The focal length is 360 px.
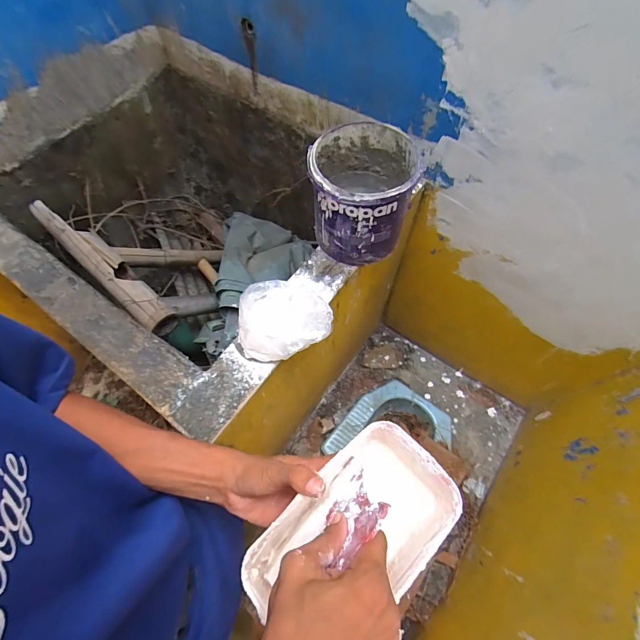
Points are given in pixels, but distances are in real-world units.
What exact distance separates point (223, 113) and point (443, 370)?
1.199 meters

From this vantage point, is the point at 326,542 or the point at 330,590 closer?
the point at 330,590

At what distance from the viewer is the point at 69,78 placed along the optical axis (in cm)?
85.4

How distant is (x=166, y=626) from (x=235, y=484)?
126 millimetres

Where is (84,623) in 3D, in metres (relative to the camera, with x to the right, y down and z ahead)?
(-0.157, 0.203, 0.240)

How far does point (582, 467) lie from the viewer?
2.650 ft

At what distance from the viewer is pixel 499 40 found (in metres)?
0.554

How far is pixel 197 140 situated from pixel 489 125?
0.990 metres

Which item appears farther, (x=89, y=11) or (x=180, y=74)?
(x=180, y=74)

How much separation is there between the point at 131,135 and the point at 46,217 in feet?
1.161

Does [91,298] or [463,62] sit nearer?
[463,62]

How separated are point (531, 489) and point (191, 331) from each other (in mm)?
1221

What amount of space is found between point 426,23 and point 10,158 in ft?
3.124

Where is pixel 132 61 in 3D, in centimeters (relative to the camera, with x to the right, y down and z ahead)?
(-50.1, -68.9, 96.1)

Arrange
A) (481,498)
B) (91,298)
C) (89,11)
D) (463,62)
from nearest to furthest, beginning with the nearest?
1. (463,62)
2. (91,298)
3. (89,11)
4. (481,498)

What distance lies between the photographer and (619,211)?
629 mm

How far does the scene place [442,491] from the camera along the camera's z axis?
361mm

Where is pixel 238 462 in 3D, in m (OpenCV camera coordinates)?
(-0.082, 0.144, 0.363)

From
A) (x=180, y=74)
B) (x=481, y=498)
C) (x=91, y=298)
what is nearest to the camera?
(x=91, y=298)

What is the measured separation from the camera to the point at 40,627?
0.219 metres

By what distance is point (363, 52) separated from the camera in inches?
30.71

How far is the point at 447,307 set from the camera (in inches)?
45.82

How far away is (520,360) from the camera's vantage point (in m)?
1.130
